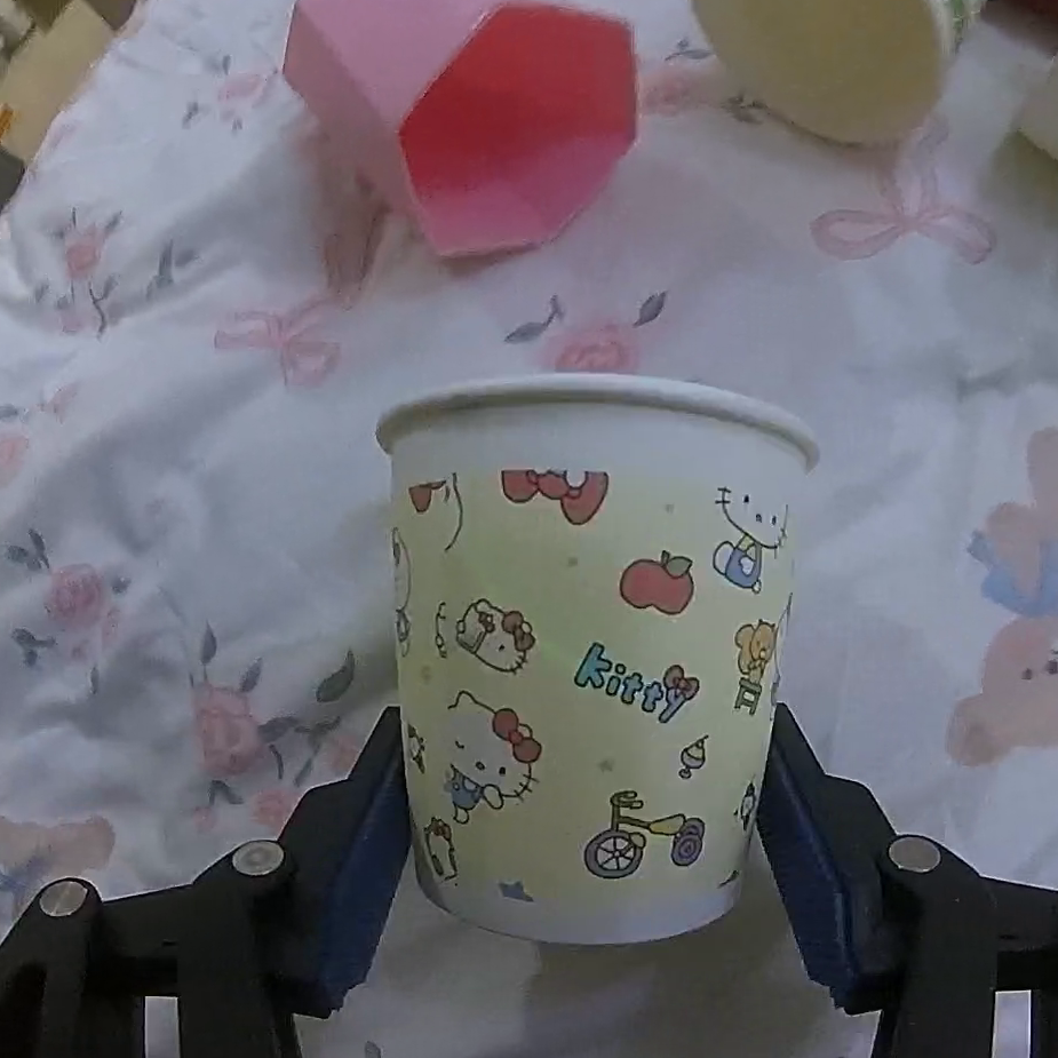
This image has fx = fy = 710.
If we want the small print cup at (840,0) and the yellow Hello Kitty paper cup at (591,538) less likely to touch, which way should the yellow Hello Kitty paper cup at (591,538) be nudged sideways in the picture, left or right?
Left.
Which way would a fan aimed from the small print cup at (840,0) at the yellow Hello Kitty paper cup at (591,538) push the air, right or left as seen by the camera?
Left.
